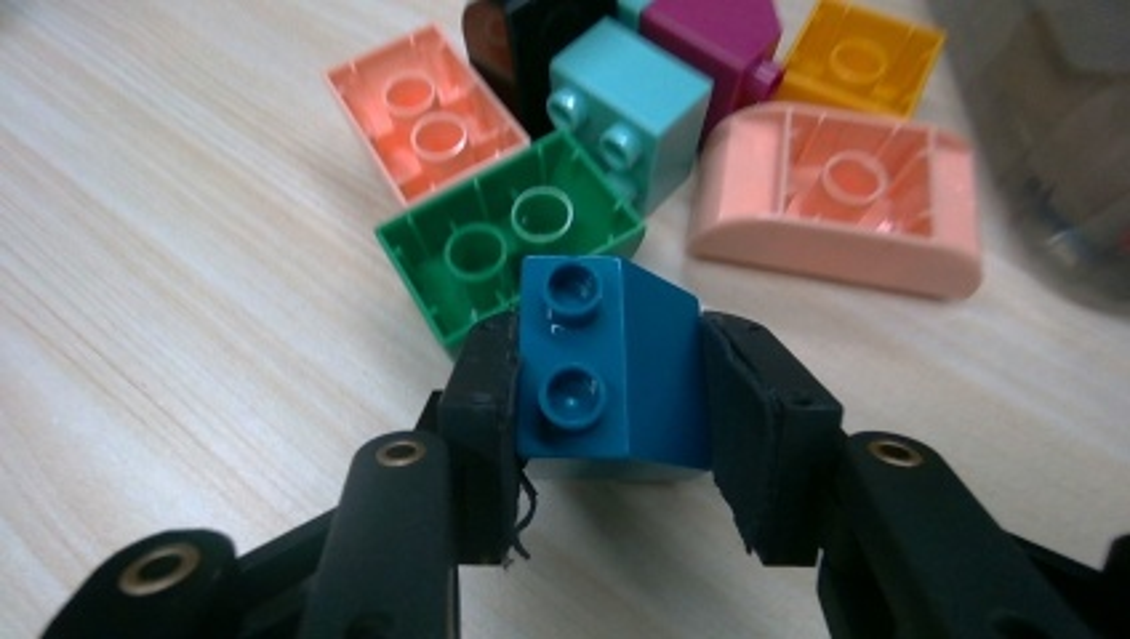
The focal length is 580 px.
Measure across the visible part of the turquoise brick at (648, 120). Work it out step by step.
True span ≈ 4.0 cm
Opposite edges: (571, 43), (692, 164)
Span in pixels = √((692 − 571)² + (164 − 43)²) = 171 px
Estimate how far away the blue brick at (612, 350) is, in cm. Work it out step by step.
True span ≈ 3.0 cm
Opposite edges: (612, 259), (612, 461)
Span in pixels = 461 − 259 = 202 px
Depth = focal length × true span ÷ span in pixels = 580 × 3.0 ÷ 202 = 8.6 cm
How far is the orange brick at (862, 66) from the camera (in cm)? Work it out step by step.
True span ≈ 3.1 cm
Opposite edges: (795, 45), (924, 86)
Span in pixels = √((924 − 795)² + (86 − 45)²) = 135 px
Depth = focal length × true span ÷ span in pixels = 580 × 3.1 ÷ 135 = 13.3 cm
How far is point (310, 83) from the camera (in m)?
0.17
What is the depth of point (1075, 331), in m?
0.13
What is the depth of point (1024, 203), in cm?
14.5
